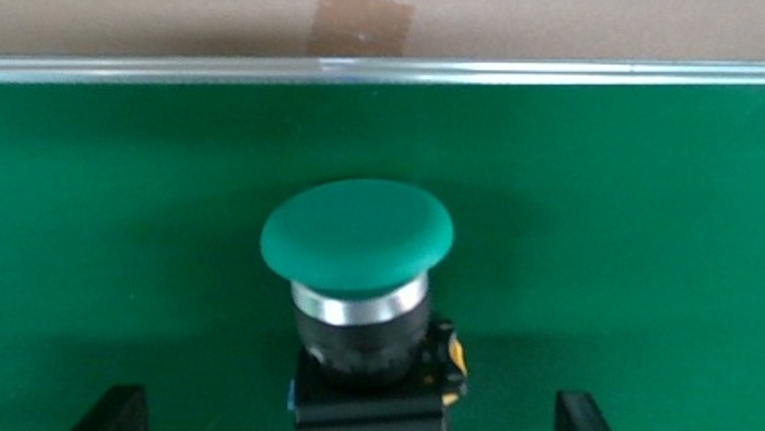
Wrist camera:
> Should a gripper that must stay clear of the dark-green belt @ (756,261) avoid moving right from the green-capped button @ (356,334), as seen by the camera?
Yes
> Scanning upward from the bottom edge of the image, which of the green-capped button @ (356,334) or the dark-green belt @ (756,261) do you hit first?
The green-capped button
